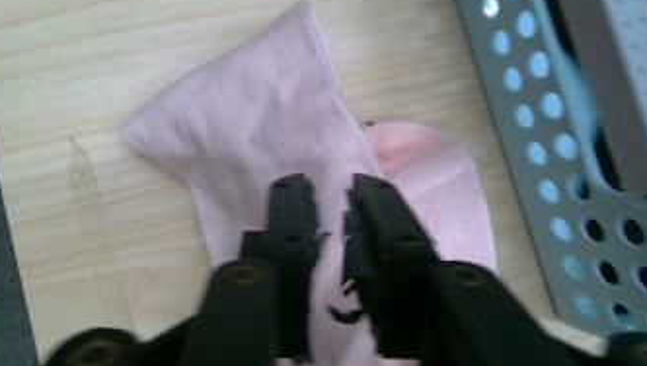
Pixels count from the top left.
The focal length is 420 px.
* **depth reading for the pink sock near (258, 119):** 157 millimeters
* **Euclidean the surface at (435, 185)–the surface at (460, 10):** 79 millimeters
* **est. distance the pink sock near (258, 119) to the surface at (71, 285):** 96 millimeters
